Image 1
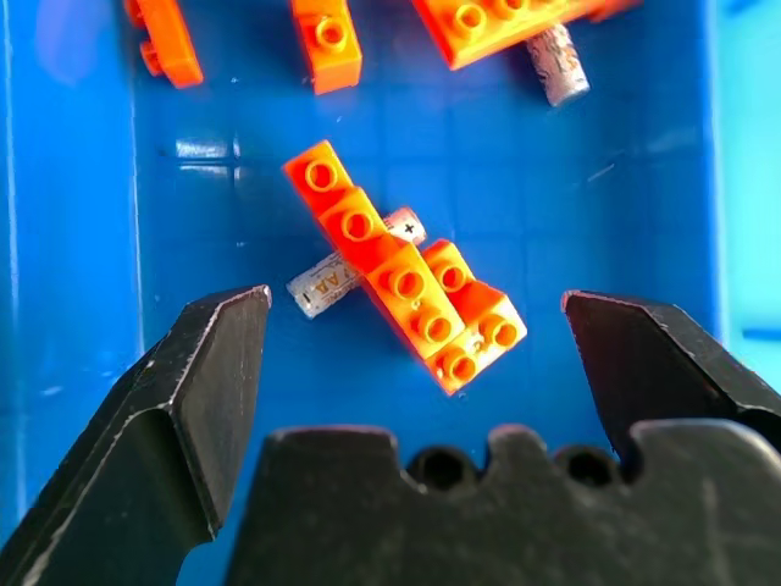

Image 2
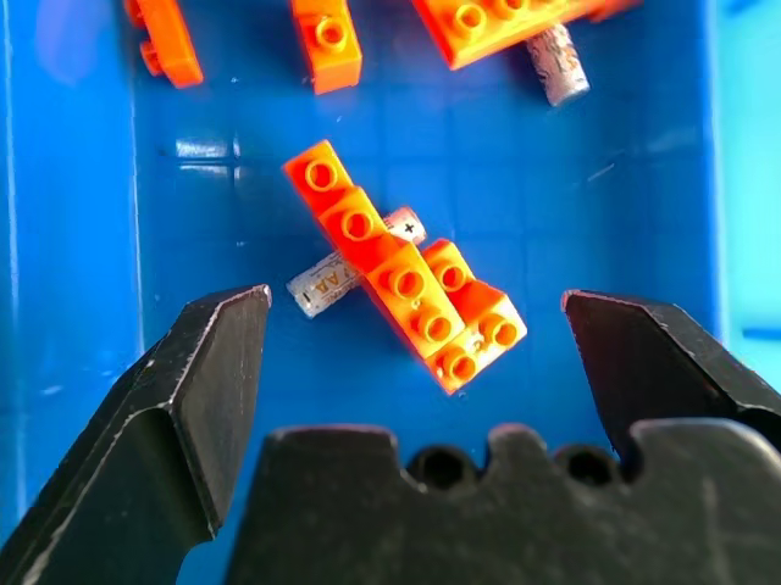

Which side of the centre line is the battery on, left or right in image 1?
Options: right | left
right

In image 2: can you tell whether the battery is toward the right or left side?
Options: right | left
right

